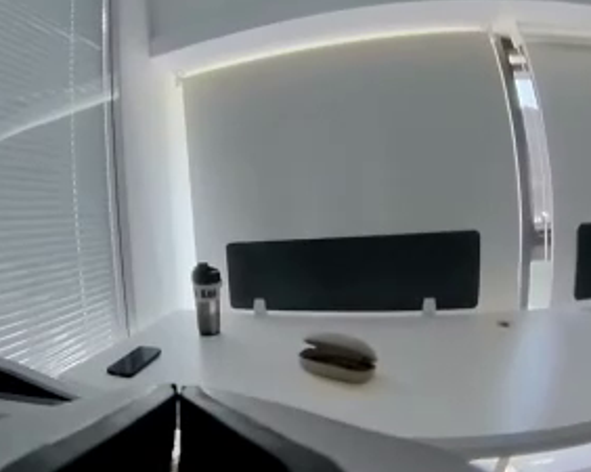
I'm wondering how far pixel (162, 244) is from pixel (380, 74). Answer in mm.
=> roughly 1070 mm
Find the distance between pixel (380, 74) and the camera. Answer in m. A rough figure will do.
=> roughly 1.20 m
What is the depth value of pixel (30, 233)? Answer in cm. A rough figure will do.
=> roughly 56 cm
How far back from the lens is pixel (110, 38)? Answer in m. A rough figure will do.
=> roughly 0.85 m
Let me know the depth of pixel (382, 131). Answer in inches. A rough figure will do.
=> roughly 48 in
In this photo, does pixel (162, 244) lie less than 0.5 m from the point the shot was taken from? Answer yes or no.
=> no
